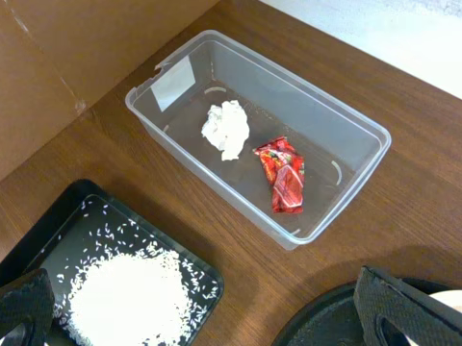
How far does the arm still need to advance before the fingertips are even with the red wrapper, in cm? Approximately 33.5 cm.
How far should the hand move laterally to line up with the red wrapper, in cm? About 10.4 cm to the right.
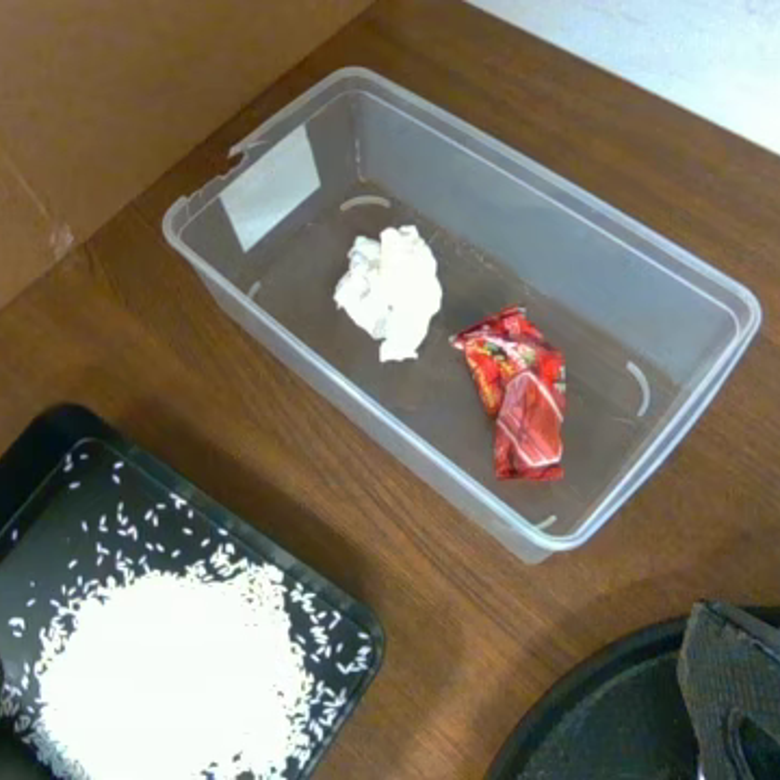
How far does the arm still need to advance before the fingertips are even with the white sticker, in cm? Approximately 44.6 cm.
How far should the hand move laterally to line up with the red wrapper, in cm? About 10.5 cm to the right.
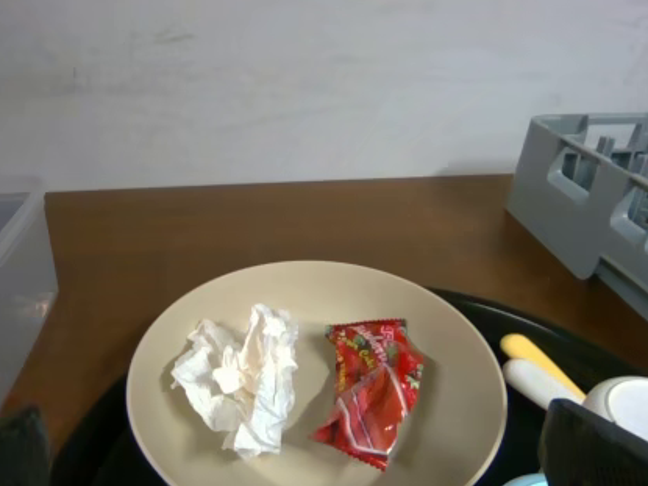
How far does the arm still need to advance before the fingertips are even with the red wrapper, in cm? Approximately 16.9 cm.
How far should the hand move laterally to line up with the white tissue, in cm? About 4.0 cm to the left.
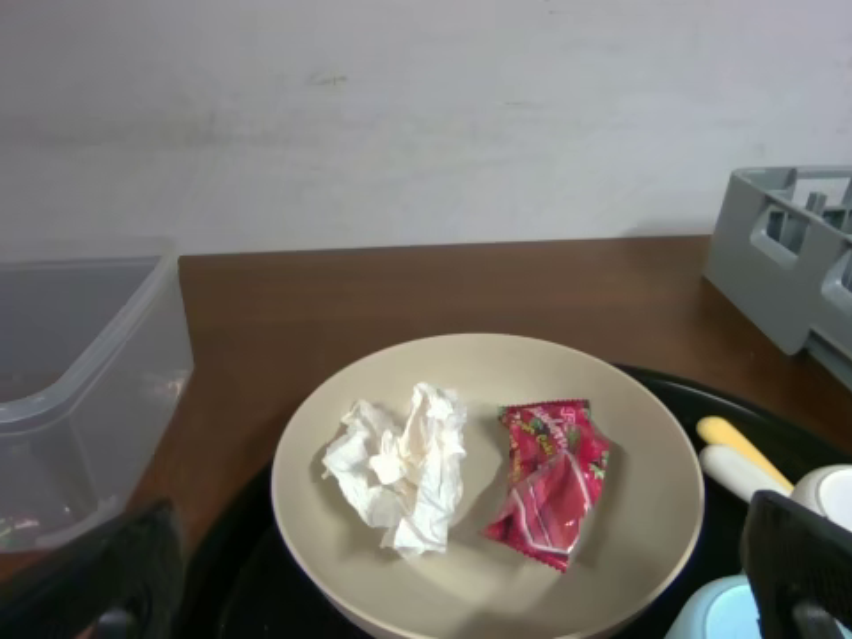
How far does the arm still need to advance before the fingertips are even with the white tissue, in cm? Approximately 15.0 cm.
How far should the hand move laterally to line up with the white tissue, in cm? About 3.7 cm to the left.
